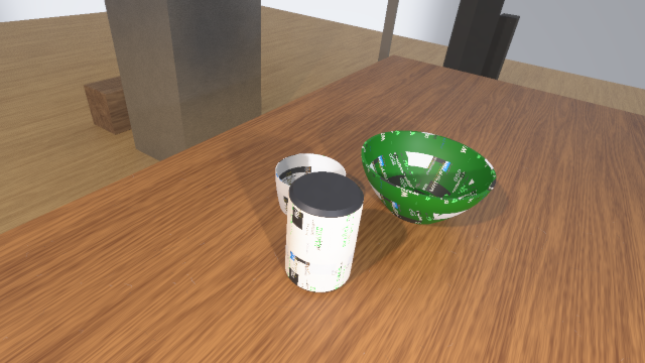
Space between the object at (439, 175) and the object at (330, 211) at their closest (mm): 68
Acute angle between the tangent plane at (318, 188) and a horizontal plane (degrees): 0
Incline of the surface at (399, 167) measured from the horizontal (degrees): 53
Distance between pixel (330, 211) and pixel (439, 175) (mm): 289
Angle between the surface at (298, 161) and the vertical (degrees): 4
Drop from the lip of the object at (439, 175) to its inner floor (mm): 72
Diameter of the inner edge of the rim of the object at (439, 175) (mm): 171
